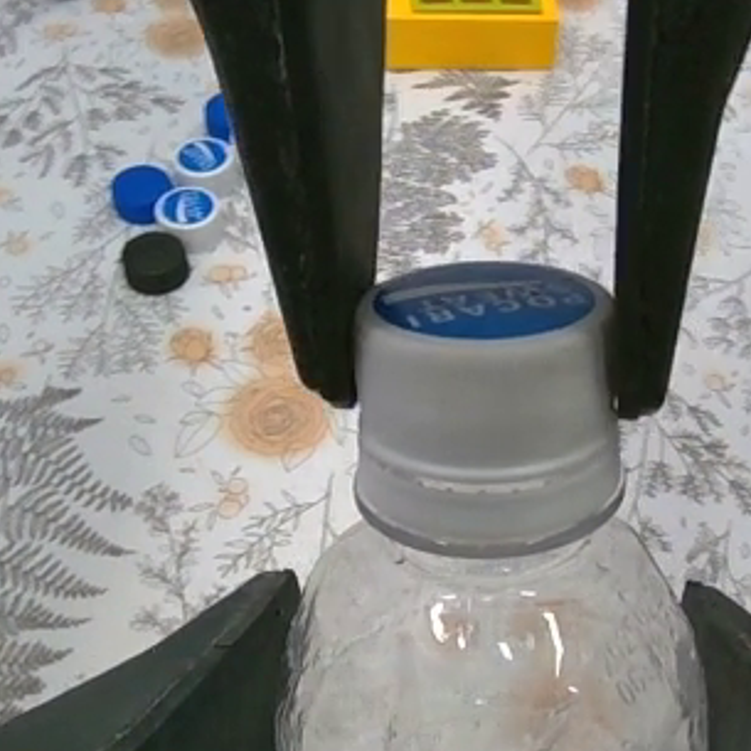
**If a portrait-mode effect kept the foreground crisp and blurred the background, which of the bottle at column 496, row 712 or the yellow block at column 473, row 11 would end up blurrier?**
the yellow block

**If a cursor that belongs on the bottle at column 496, row 712 sat on the black cap at column 156, row 262 instead, which way would it be off, left or right?**
left

**If the bottle at column 496, row 712 were pushed sideways until it fit snugly against the black cap at column 156, row 262, which way would it travel in the photo, right or left?**
left

**Scrolling through this picture from its lower end, which of the black cap at column 156, row 262 or the yellow block at column 473, row 11 do you come across first?**
the black cap

